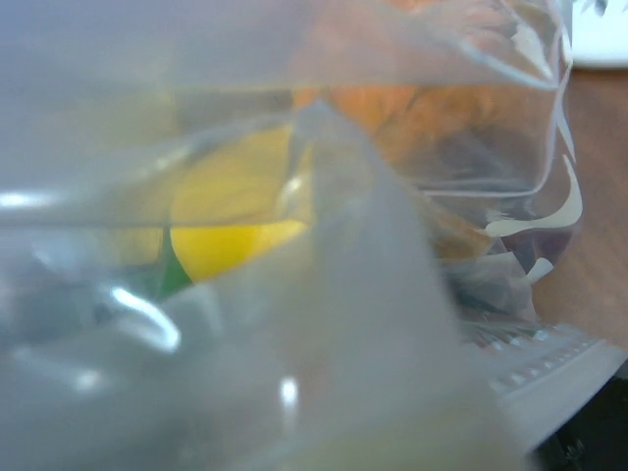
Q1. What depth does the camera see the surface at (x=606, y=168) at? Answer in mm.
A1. 233

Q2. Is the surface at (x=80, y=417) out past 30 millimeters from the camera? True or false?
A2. True

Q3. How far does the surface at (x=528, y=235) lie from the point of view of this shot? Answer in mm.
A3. 235

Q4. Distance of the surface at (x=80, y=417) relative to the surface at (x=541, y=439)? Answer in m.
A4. 0.091

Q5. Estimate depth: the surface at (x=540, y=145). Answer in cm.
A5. 24.4

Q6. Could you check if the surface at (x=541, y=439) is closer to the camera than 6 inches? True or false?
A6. True

